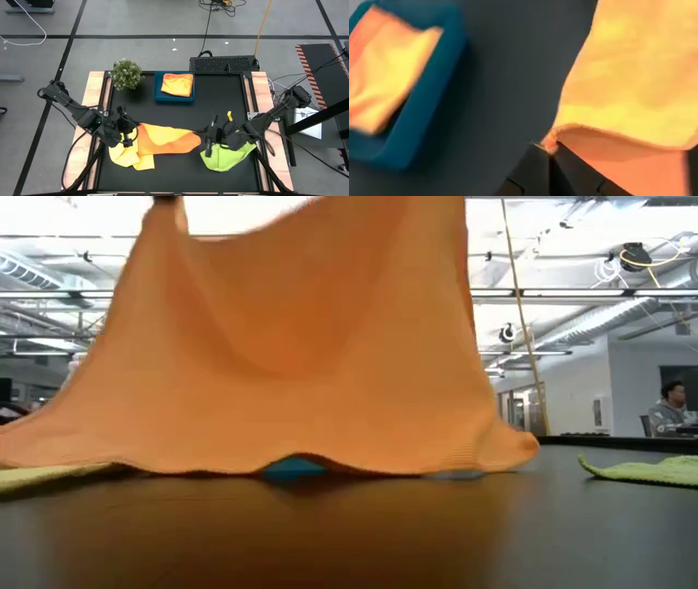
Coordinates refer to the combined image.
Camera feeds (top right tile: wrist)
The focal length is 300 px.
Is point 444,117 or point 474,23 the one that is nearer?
point 444,117

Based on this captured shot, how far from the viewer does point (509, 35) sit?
478 millimetres

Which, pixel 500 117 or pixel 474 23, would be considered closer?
pixel 500 117

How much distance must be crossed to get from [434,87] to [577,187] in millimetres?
377

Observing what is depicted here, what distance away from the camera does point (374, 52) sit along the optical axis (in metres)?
0.479

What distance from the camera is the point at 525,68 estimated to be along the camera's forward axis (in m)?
0.436

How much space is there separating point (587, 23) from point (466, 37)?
0.196 metres

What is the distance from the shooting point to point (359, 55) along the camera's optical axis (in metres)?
0.473

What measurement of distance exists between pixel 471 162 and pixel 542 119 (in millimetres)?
107

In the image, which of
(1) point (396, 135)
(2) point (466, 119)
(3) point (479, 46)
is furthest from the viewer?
(3) point (479, 46)

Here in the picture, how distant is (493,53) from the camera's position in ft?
1.524

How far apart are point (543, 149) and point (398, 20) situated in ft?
1.587

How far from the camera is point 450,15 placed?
17.96 inches

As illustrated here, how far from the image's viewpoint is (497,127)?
39.5 centimetres

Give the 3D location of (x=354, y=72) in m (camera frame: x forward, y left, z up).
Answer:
(0.458, 0.263, 0.039)

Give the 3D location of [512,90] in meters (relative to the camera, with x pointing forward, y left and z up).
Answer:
(0.421, 0.016, 0.011)

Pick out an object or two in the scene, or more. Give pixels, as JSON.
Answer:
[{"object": "towel", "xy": [647, 75]}]

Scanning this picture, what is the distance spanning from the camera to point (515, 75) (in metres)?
0.434
